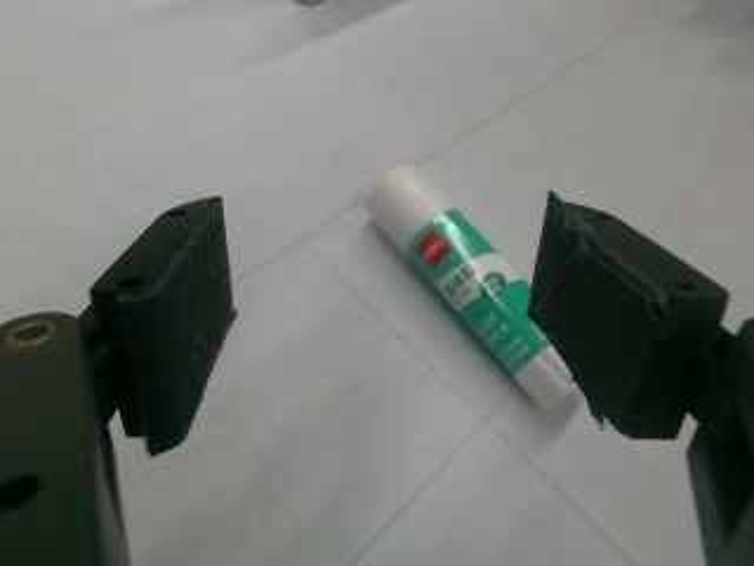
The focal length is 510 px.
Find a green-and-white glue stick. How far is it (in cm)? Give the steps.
Pixel: (474, 279)
Edge pixels: (384, 177), (572, 389)
Apparent span = √((572 - 384)² + (389 - 177)²) = 283 px
True span ≈ 9.4 cm
Depth = focal length · true span / apparent span = 510 · 9.4 / 283 = 16.9 cm
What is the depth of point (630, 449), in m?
0.165
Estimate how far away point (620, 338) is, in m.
0.081
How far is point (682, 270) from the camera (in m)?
0.079
